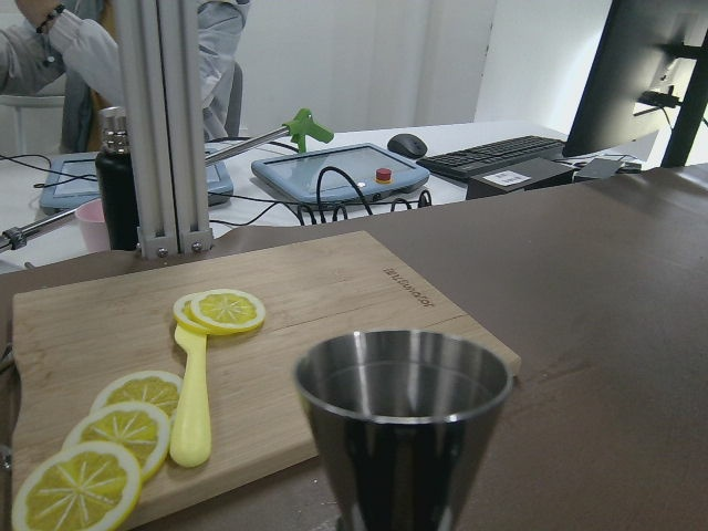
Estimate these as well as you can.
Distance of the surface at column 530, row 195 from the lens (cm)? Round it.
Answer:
74 centimeters or so.
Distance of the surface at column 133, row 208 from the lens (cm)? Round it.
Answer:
54 centimeters or so.
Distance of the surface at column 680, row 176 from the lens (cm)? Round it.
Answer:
87 centimeters or so.
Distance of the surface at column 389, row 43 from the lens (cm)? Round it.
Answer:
250 centimeters or so.
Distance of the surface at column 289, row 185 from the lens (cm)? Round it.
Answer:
91 centimeters or so.
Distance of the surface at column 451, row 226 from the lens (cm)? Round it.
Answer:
63 centimeters or so.
